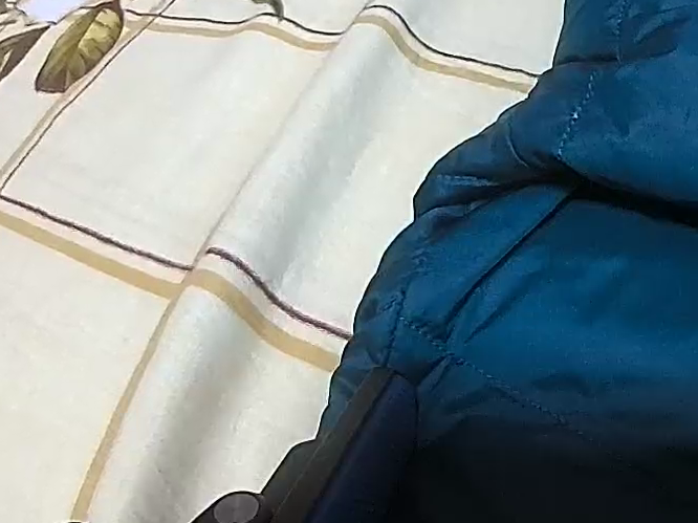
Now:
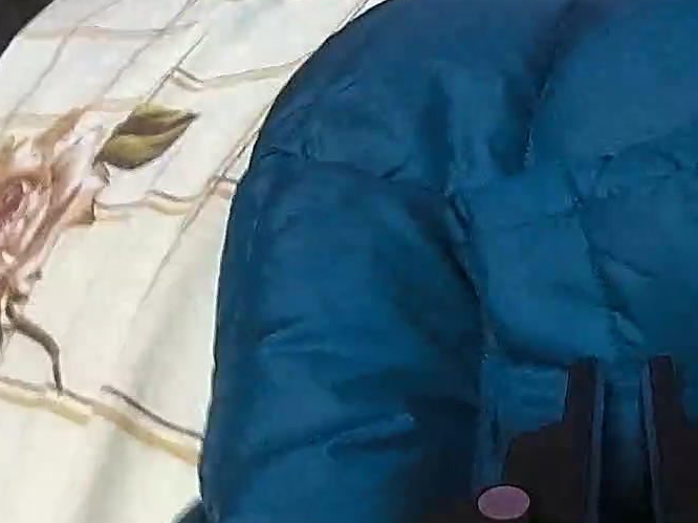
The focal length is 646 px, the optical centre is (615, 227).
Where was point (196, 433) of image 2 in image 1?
[484, 60]
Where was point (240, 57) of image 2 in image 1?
out of view
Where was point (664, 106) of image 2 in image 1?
out of view
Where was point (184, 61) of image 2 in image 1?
out of view
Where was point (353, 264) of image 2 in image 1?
out of view
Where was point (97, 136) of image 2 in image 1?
out of view
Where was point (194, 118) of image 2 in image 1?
out of view
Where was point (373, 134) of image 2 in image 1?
out of view
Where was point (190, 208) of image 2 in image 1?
out of view
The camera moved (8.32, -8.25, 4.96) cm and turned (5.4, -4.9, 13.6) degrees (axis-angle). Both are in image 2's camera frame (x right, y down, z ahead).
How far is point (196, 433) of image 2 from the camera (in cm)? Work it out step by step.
In image 1: (484, 60)
Lens distortion: too large to triangulate
Depth: about 14.7 cm
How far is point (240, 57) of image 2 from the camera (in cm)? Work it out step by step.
In image 1: out of view, so can't triangulate
Depth: about 30.1 cm
